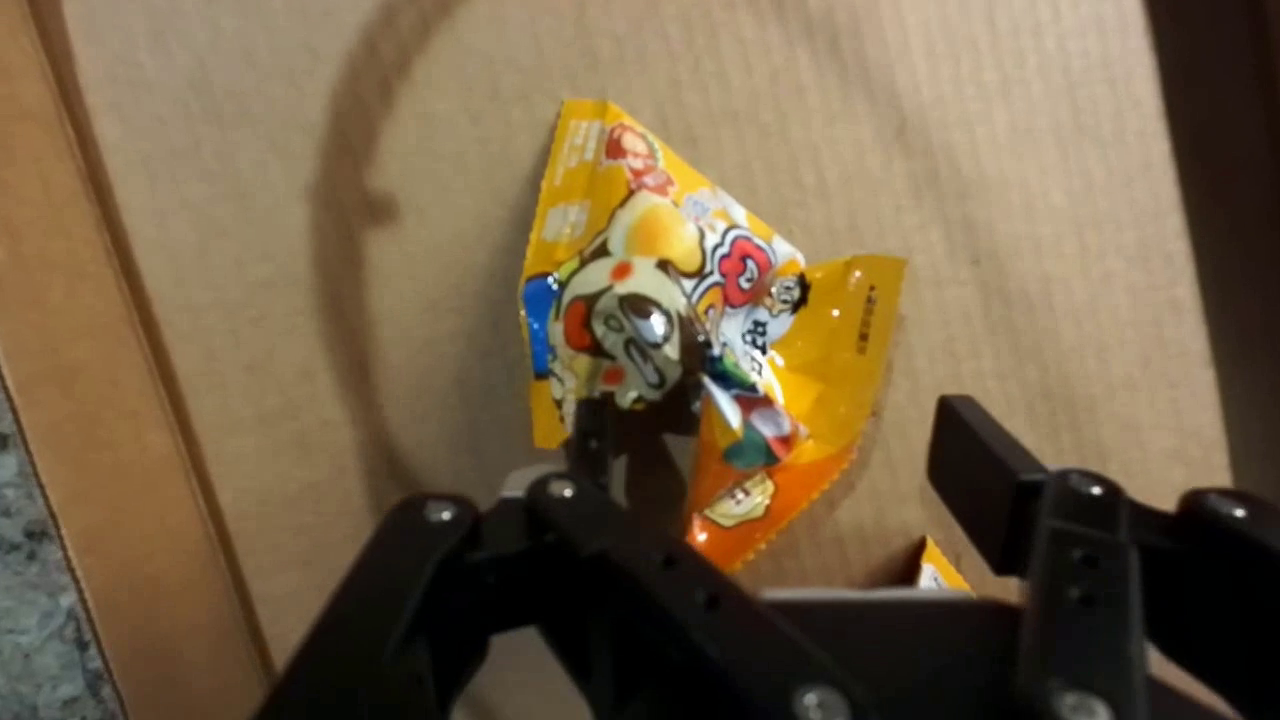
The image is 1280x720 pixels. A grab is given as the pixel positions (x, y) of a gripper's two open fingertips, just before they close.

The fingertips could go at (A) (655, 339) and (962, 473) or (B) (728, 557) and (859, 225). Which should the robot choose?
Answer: B

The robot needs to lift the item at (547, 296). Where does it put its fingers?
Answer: [[626, 478], [890, 236]]

